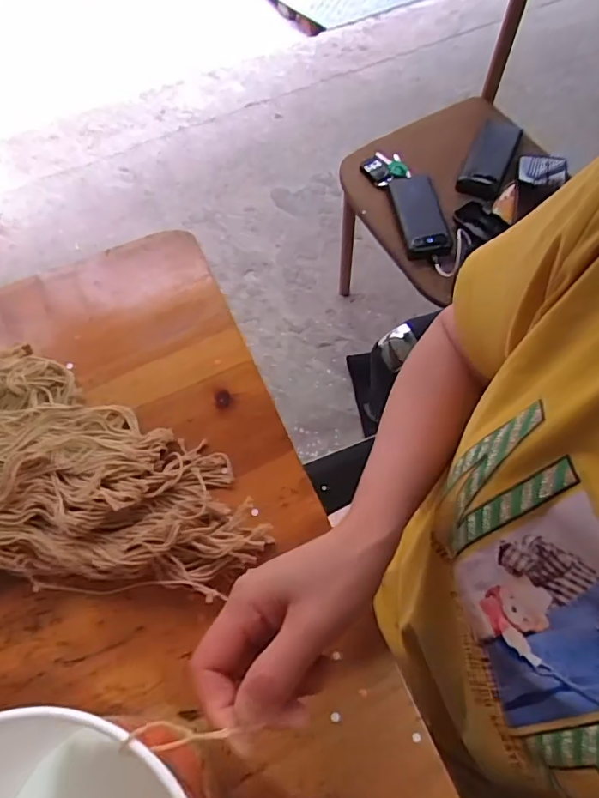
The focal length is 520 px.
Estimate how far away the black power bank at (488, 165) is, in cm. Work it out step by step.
Endpoints: (507, 120), (472, 197)
Real size ≈ 14.3 cm
Apparent size = √((507 - 472)² + (197 - 120)²) = 85 px
Depth = focal length · real size / apparent size = 520 · 14.3 / 85 = 87.5 cm
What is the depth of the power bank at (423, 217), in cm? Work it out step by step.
Endpoints: (413, 174), (440, 256)
Real size ≈ 14.0 cm
Apparent size = √((440 - 413)² + (256 - 174)²) = 86 px
Depth = focal length · real size / apparent size = 520 · 14.0 / 86 = 84.7 cm
